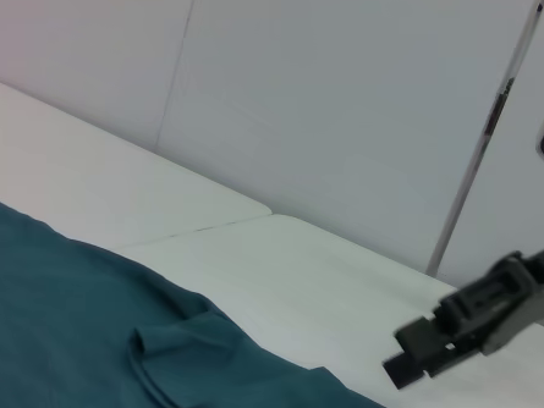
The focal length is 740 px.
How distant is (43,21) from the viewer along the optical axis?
1014 millimetres

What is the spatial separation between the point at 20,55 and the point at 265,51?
37.3 centimetres

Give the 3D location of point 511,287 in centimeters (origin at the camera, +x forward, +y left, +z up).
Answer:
(45.5, -14.6, -5.1)

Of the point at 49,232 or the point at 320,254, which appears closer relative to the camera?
the point at 49,232

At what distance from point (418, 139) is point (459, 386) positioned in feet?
1.105

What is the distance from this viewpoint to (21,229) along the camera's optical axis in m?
0.561

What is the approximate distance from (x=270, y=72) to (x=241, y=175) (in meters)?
0.128

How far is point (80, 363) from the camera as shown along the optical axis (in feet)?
1.346

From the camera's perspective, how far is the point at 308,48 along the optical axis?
85.9 centimetres

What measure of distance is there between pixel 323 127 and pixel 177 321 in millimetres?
422

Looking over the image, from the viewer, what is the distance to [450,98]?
31.40 inches

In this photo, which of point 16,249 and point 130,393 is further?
point 16,249

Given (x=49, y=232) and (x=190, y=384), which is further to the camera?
(x=49, y=232)

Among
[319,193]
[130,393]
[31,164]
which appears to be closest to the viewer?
[130,393]

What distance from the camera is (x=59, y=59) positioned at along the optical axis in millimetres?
1011

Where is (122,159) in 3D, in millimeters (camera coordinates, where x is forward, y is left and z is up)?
(883, 176, 52)

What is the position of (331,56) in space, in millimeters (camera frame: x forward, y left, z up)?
(848, -67, 166)

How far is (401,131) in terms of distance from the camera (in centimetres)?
82.4

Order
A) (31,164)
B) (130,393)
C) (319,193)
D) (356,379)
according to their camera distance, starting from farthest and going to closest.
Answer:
1. (319,193)
2. (31,164)
3. (356,379)
4. (130,393)

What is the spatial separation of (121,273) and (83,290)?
44 millimetres

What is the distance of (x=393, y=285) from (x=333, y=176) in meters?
0.174

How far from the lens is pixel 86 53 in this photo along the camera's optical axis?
0.992m

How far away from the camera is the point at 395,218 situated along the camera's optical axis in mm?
838
